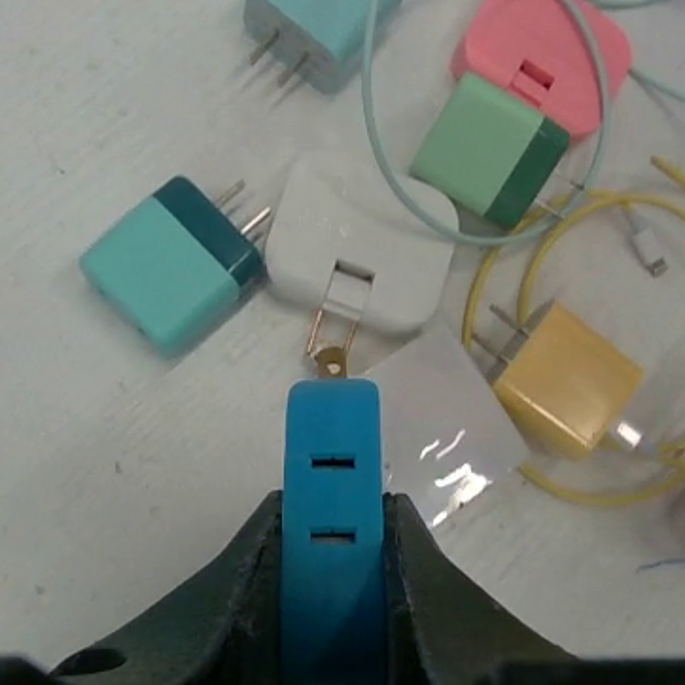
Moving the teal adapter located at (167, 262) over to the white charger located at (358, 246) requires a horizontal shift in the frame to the right.
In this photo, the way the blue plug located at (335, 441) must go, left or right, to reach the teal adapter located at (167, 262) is left.
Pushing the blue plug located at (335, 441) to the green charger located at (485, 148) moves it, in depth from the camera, farther
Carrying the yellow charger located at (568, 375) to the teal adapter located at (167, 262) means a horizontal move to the left in the frame.
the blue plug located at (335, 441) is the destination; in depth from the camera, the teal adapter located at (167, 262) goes closer
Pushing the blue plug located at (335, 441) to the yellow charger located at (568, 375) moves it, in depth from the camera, farther
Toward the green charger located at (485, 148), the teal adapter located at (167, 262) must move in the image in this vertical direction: up.
